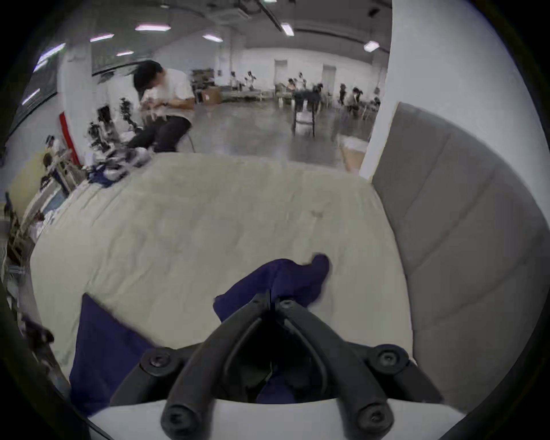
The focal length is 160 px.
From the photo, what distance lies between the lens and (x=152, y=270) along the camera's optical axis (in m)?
0.32

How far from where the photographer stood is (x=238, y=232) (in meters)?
0.42

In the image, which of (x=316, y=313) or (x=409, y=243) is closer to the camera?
(x=316, y=313)

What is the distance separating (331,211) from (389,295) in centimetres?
29.8

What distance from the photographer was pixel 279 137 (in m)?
2.46

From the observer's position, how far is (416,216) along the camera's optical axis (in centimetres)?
32.7

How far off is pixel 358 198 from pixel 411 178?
0.718ft

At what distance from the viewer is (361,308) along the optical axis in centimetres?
29.0

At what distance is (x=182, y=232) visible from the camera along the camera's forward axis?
40.3cm

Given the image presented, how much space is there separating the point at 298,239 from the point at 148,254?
40.6 cm

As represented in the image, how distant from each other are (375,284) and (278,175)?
49.3cm

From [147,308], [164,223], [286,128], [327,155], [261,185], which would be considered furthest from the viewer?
[286,128]

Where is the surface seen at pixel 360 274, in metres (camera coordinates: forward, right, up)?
(0.348, 0.207, -0.131)

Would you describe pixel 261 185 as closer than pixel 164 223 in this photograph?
No

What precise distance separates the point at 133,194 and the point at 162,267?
0.43 meters

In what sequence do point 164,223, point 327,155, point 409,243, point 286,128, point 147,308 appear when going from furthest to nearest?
point 286,128 → point 327,155 → point 164,223 → point 409,243 → point 147,308

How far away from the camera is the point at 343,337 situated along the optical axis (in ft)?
0.82

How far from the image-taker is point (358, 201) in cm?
54.0

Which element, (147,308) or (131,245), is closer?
(147,308)

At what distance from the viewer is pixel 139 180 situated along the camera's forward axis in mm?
583

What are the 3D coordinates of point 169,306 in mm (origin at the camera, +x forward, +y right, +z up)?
(267, -223, -182)

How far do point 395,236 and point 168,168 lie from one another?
3.196ft

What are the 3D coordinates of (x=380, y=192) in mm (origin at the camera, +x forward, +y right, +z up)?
(556, 421, 113)
